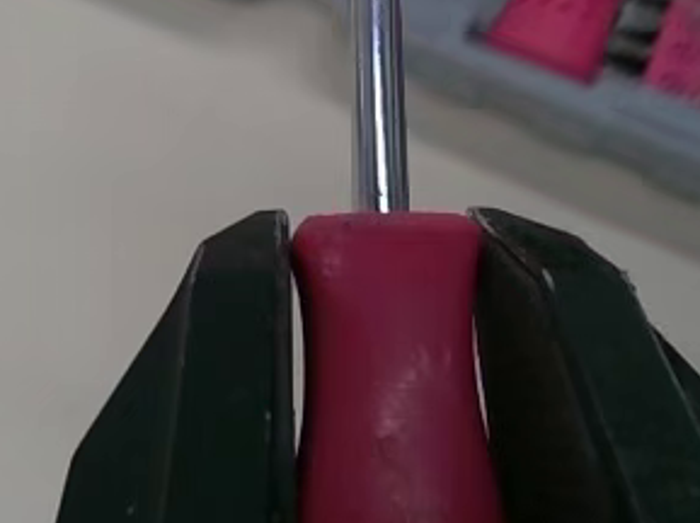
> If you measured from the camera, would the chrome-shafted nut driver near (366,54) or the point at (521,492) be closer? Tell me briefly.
The point at (521,492) sits closer.
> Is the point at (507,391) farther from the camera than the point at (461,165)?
No.
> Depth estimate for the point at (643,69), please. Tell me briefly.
Estimated at 195 mm.
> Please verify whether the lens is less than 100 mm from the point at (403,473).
Yes.
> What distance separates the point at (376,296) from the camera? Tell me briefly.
Its depth is about 84 mm.
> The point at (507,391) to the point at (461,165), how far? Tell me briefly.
They're about 120 mm apart.
